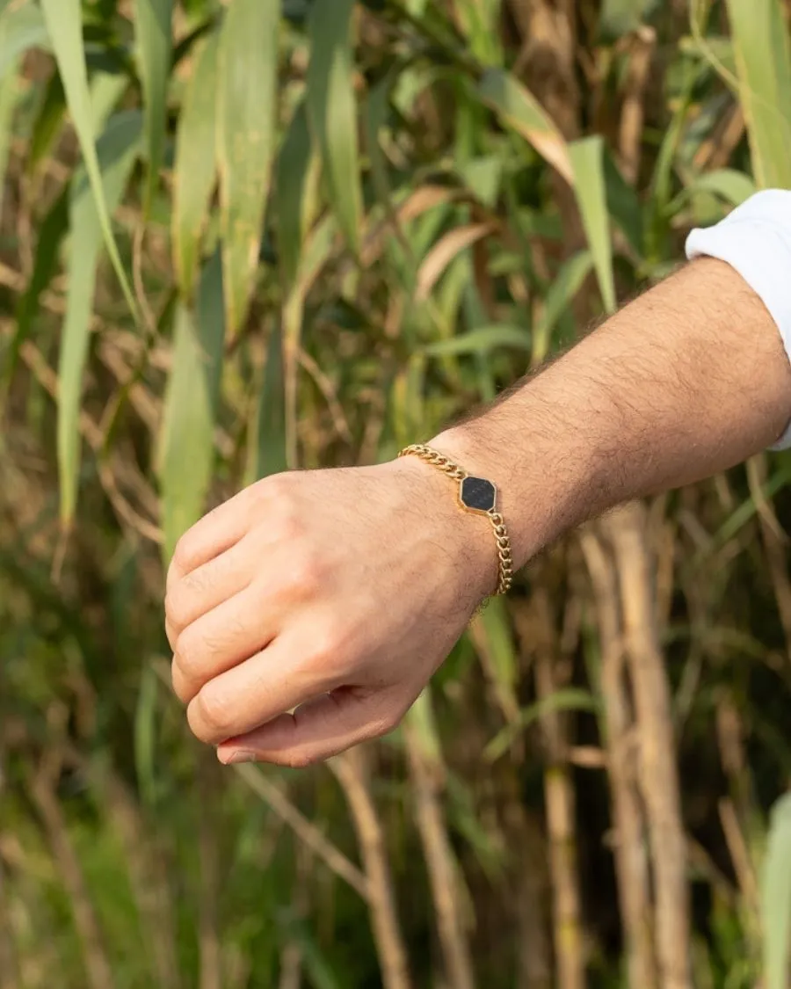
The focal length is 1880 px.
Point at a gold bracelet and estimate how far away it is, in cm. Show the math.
Location: (475, 505)
Opposite edges: (418, 443), (511, 584)
Apparent size = sqrt((511 - 418)^2 + (584 - 443)^2) = 169 px
Real size ≈ 6.5 cm
Distance from the camera = focal length * real size / apparent size = 1880 * 6.5 / 169 = 72.3 cm
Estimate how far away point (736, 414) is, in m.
0.814
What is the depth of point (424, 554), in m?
0.702
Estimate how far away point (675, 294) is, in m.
0.826
